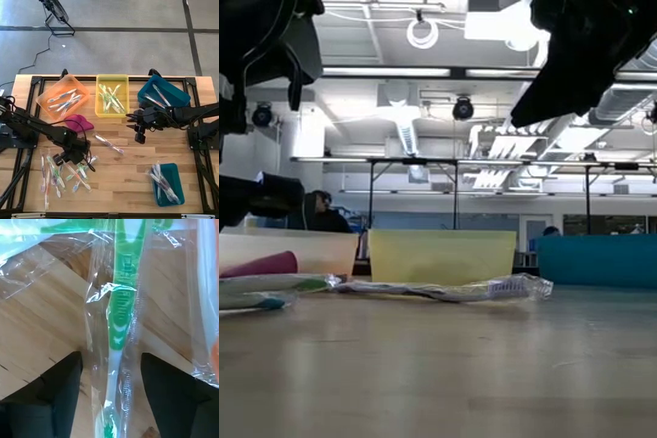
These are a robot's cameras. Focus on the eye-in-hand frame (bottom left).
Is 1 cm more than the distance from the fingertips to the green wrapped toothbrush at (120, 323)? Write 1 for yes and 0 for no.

0

